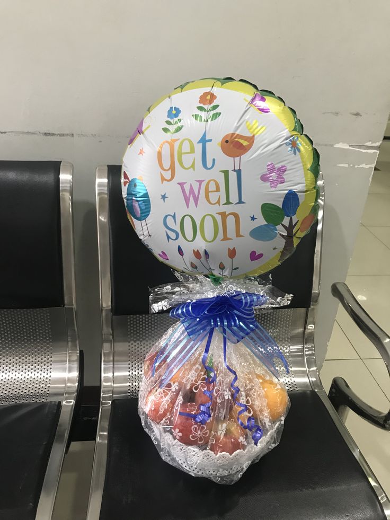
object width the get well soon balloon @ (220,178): 357 mm
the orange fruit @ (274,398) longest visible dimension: 81 mm
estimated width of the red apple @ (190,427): 77 mm
